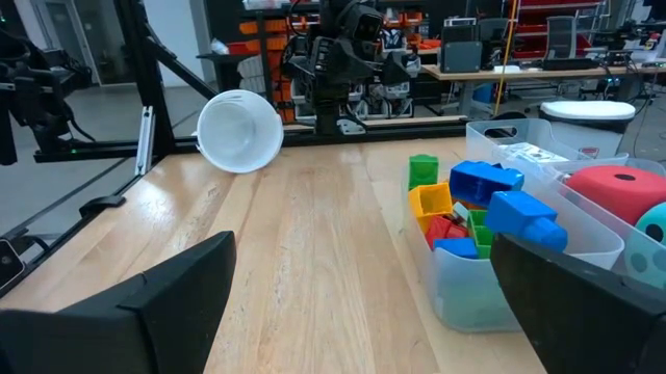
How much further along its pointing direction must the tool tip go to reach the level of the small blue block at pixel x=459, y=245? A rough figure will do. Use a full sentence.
To be level with the small blue block at pixel x=459, y=245, the gripper must still advance 16cm.
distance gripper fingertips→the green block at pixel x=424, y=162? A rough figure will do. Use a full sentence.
The straight-line distance between the gripper tips and the green block at pixel x=424, y=162 is 31cm.
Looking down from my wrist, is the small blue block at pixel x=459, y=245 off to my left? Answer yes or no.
no
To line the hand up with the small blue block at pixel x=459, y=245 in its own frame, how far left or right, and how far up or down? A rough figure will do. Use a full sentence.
To line the gripper up with the small blue block at pixel x=459, y=245 in its own frame, it should move 10cm to the right and 9cm down.
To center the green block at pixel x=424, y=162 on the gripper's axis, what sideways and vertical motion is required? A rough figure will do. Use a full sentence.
The in-plane displacement from the gripper axis to the green block at pixel x=424, y=162 amounts to 9cm to the right and 6cm down.
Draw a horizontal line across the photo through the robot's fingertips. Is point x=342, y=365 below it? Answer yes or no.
Yes.
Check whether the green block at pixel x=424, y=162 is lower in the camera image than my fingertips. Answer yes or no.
No.
